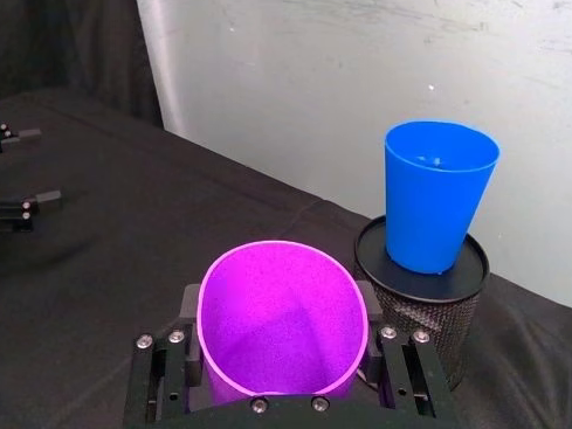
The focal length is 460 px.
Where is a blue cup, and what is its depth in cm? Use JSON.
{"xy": [428, 198], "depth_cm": 25.5}
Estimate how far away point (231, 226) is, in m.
0.487
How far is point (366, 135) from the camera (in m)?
0.803
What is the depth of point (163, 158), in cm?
61.4
